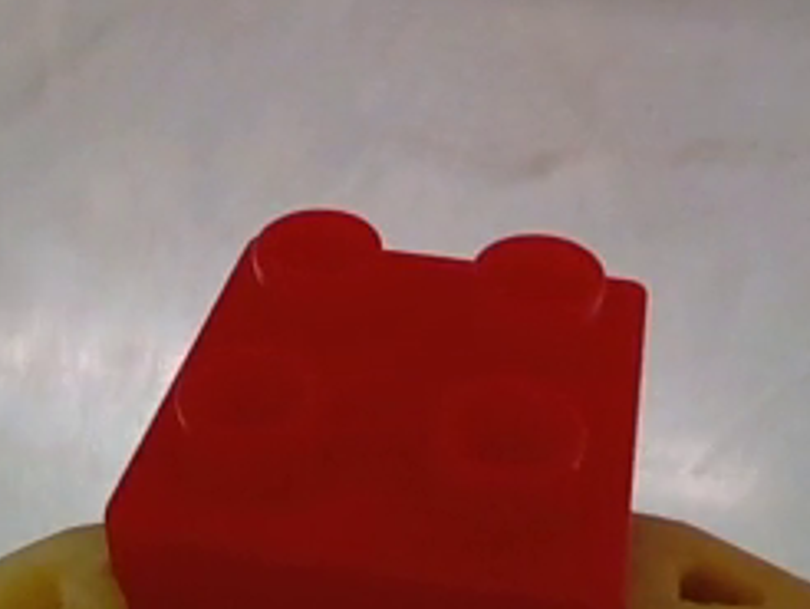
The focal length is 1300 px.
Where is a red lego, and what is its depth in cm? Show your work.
Location: (373, 511)
Endpoints: (111, 546), (624, 578)
Size in pixels = √((624 − 111)² + (578 − 546)²) = 514 px
True size ≈ 2.9 cm
Distance = focal length × true size / size in pixels = 1300 × 2.9 / 514 = 7.3 cm
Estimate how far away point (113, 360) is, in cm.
20.5
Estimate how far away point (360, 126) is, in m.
0.189
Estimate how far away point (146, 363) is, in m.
0.204
